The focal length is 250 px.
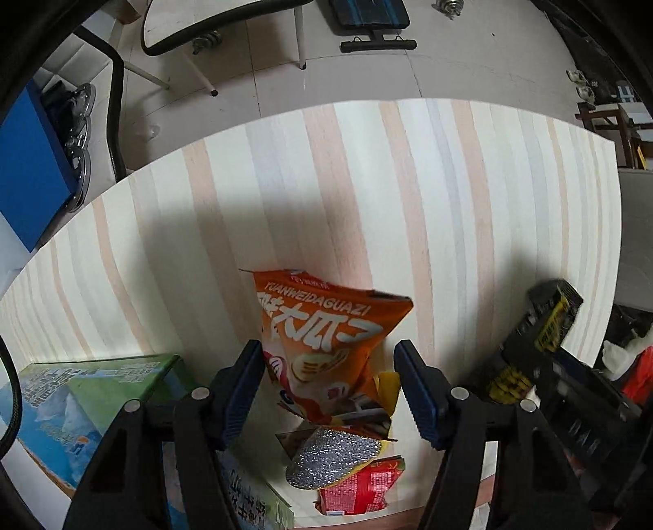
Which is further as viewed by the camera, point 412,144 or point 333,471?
point 333,471

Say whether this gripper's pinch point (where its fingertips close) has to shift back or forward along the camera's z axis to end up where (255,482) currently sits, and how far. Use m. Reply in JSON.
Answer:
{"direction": "forward", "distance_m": 0.032}

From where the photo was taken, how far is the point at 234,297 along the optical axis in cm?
12.4

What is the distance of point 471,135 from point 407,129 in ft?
0.13

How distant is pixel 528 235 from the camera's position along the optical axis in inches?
4.74

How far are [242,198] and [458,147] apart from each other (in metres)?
0.12

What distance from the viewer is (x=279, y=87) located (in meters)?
0.67

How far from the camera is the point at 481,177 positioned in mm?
112

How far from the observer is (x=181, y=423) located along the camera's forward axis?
54 millimetres

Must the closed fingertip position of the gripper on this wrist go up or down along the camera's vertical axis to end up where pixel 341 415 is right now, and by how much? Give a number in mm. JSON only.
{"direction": "down", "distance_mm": 20}

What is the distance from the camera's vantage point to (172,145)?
27.32 inches

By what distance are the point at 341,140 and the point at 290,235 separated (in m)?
0.05

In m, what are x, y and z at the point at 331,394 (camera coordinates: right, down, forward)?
(0.001, 0.045, 0.089)

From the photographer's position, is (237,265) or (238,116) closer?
(237,265)

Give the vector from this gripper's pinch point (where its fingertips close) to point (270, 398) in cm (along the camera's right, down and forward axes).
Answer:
(-3.8, 4.5, 1.7)

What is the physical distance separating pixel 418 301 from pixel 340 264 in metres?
0.05

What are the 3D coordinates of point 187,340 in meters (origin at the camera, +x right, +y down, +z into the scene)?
(-0.085, 0.039, 0.130)

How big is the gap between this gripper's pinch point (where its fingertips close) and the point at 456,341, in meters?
0.08

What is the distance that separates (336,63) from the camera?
25.61 inches

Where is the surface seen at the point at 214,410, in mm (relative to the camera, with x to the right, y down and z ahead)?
(-37, 43, 66)

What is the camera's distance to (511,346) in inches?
5.08

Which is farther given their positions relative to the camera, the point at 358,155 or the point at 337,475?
the point at 337,475

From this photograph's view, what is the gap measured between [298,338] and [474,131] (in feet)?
0.46

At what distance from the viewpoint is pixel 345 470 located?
129 mm

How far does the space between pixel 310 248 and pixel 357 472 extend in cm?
18.9

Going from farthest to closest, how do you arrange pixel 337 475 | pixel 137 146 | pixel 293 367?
pixel 137 146 → pixel 337 475 → pixel 293 367

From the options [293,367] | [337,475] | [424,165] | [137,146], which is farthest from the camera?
[137,146]
